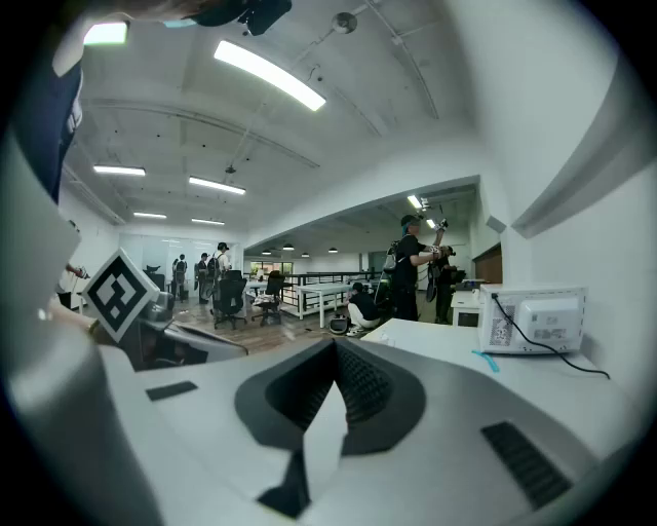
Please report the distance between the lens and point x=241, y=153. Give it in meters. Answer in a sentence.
The camera sees point x=241, y=153 at a depth of 2.751 meters.

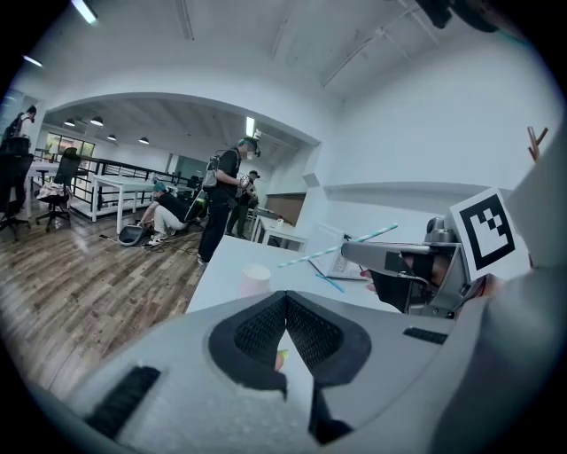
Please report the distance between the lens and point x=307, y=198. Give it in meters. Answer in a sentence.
The camera sees point x=307, y=198 at a depth of 2.075 meters.

